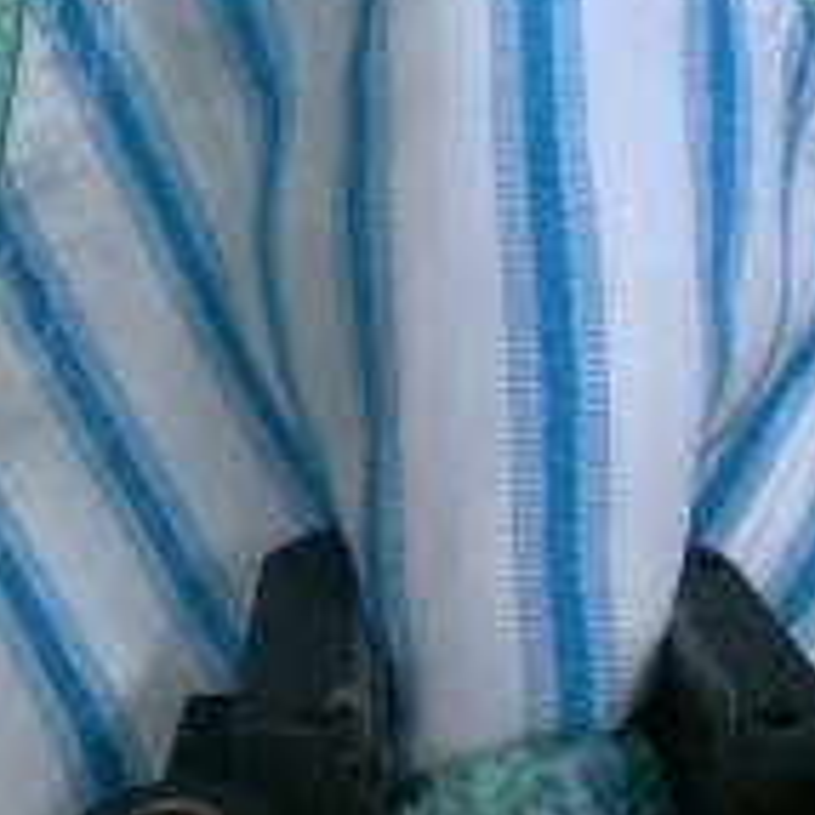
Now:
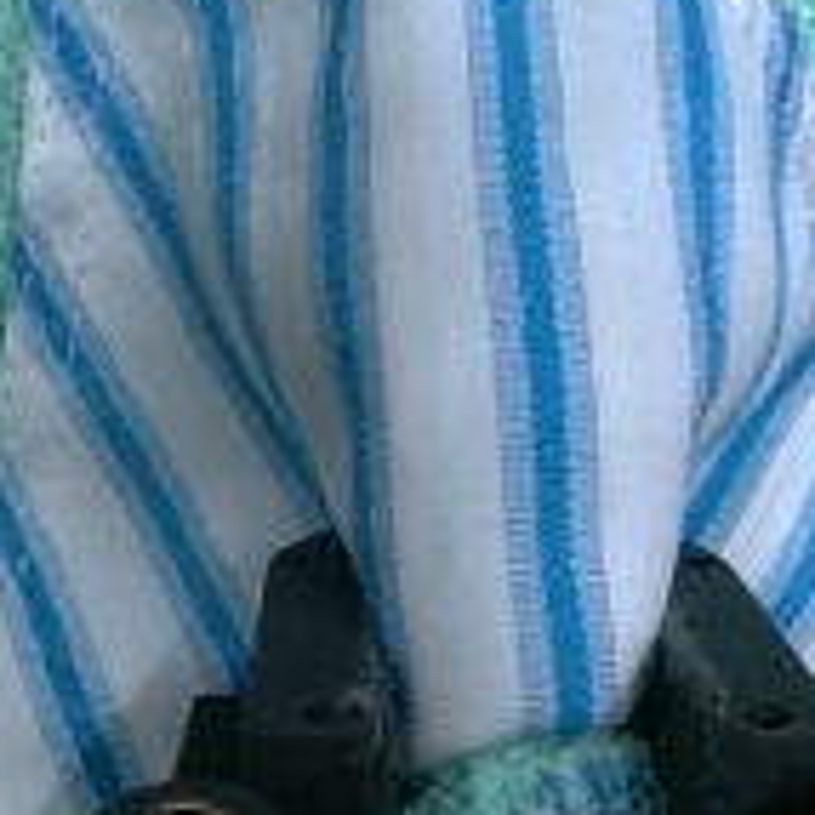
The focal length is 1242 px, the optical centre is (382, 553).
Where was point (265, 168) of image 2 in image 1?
moved
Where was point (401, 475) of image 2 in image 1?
moved
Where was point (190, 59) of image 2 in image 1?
moved
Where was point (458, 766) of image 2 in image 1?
moved
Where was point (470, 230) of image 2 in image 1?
moved
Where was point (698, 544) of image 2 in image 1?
moved
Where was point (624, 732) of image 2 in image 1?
moved
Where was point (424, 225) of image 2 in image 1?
moved
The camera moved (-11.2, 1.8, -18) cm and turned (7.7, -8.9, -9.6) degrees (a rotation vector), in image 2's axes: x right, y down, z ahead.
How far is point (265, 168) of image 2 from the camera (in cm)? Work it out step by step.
Match in image 1: it moved, so can't triangulate
Depth ≈ 9.3 cm
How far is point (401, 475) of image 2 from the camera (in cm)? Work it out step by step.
Match in image 1: it moved, so can't triangulate
Depth ≈ 8.6 cm
